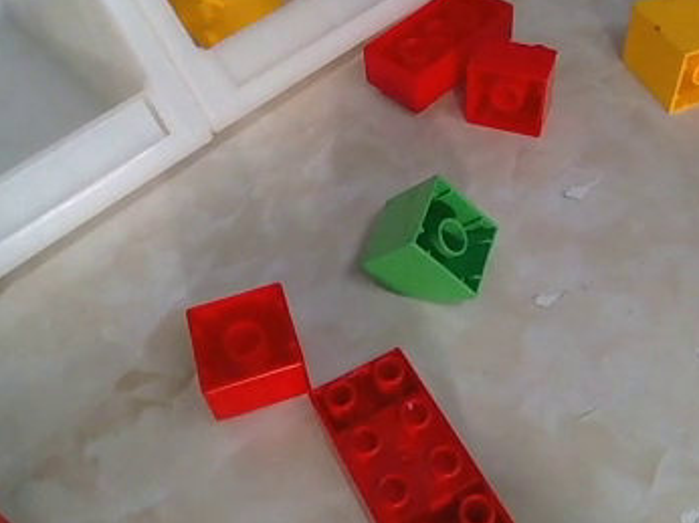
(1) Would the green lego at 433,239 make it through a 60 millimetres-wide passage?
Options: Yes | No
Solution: Yes
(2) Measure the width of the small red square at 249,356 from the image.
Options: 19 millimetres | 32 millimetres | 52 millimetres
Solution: 32 millimetres
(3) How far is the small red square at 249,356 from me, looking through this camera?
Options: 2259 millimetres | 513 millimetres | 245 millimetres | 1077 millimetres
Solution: 245 millimetres
